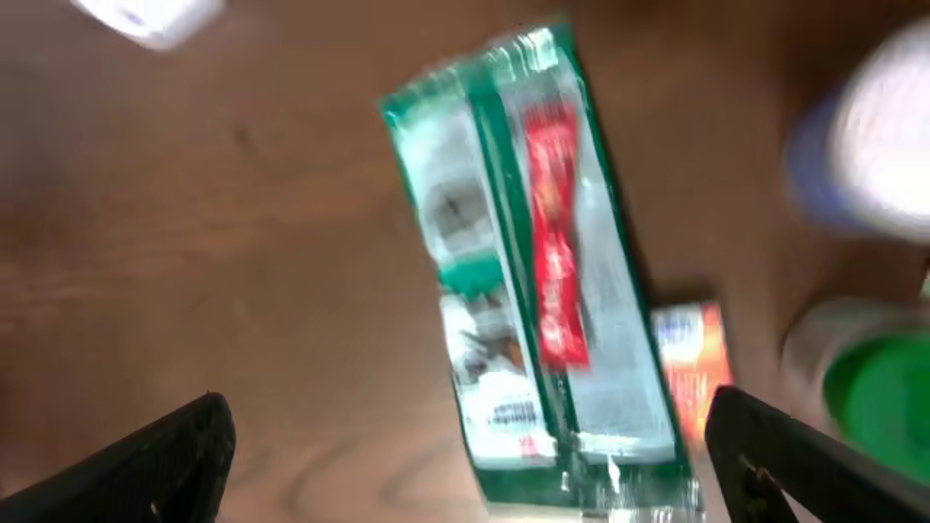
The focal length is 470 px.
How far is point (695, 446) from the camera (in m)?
0.267
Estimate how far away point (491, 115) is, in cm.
30.0
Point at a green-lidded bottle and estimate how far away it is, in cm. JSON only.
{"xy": [879, 392], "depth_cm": 19.2}
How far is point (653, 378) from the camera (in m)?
0.264
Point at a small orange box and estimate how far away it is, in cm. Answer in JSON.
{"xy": [690, 362], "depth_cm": 26.2}
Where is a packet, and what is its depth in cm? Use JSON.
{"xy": [525, 262], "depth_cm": 28.8}
